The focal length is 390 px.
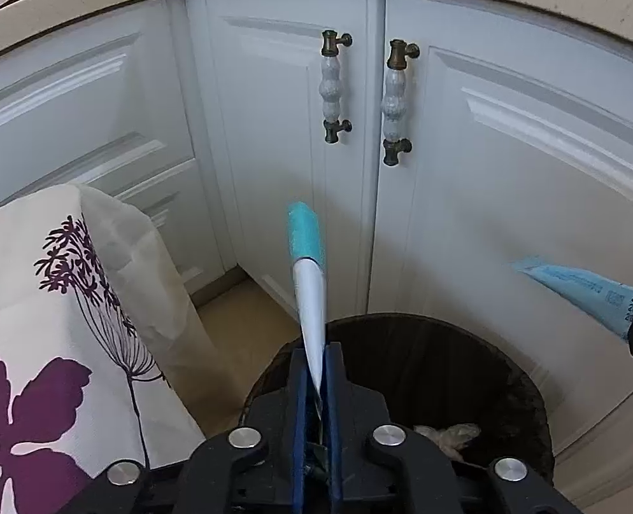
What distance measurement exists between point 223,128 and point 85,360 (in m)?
0.53

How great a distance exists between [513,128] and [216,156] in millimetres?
567

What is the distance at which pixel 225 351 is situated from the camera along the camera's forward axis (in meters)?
0.82

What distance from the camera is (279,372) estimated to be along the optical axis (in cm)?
33.9

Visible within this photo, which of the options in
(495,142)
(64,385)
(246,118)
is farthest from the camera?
(246,118)

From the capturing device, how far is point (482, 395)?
35.4 cm

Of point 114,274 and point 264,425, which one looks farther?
point 114,274

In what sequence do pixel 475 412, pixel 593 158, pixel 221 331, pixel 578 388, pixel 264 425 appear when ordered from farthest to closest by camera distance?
pixel 221 331, pixel 475 412, pixel 578 388, pixel 593 158, pixel 264 425

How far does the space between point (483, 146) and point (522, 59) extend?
84mm

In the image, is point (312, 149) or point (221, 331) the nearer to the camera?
point (312, 149)

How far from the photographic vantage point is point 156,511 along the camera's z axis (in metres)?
0.06

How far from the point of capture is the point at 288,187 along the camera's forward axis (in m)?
0.56

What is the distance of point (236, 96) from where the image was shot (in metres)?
0.54

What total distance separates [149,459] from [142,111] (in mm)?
567

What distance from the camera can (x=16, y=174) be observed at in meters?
0.46

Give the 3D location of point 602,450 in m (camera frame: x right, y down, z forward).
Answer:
(0.316, 0.212, 0.306)

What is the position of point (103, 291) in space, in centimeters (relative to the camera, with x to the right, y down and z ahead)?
(-14.3, 2.2, 23.4)

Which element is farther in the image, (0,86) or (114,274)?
(0,86)

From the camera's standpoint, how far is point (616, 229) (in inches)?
8.80

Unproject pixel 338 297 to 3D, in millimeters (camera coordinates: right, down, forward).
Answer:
(34, 63, 608)

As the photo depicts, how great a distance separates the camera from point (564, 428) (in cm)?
34.4

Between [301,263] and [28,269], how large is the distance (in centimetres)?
18.5

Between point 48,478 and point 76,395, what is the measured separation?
4.3 cm
